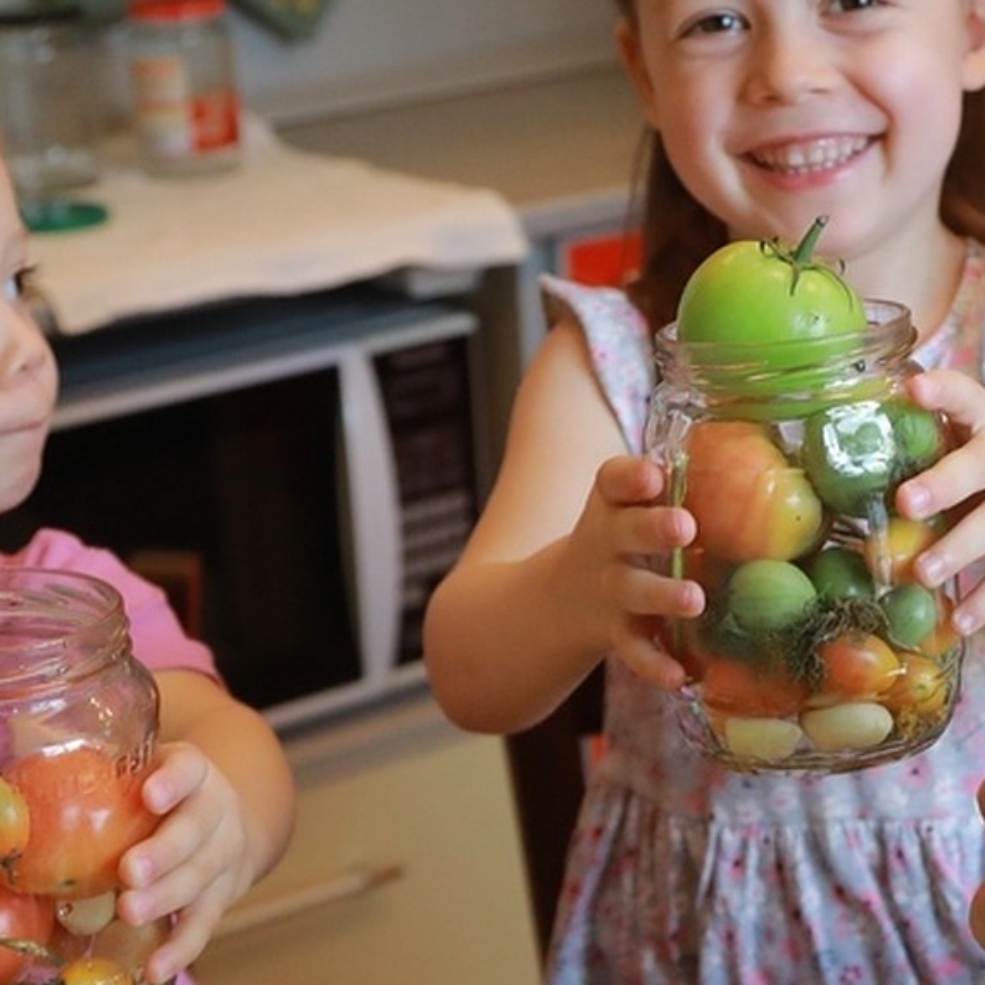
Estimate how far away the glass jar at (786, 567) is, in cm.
98.0
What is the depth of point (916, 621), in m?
0.994
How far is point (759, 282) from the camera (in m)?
0.987
